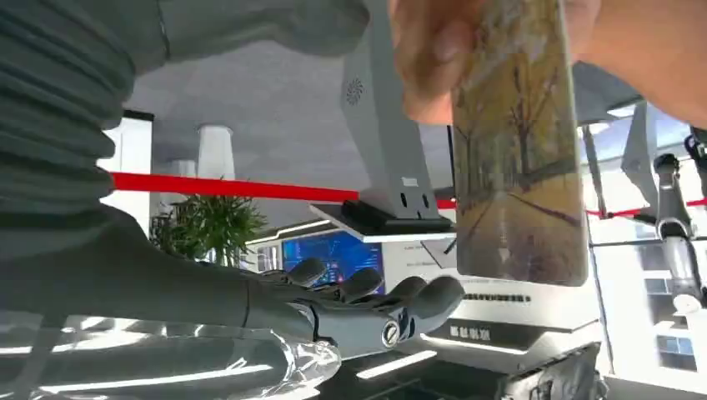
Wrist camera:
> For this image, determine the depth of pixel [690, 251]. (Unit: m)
I'd estimate 1.39 metres.
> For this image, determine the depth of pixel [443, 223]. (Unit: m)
I'd estimate 1.22 metres.
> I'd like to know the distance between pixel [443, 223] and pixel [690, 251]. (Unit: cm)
My estimate is 103 centimetres.
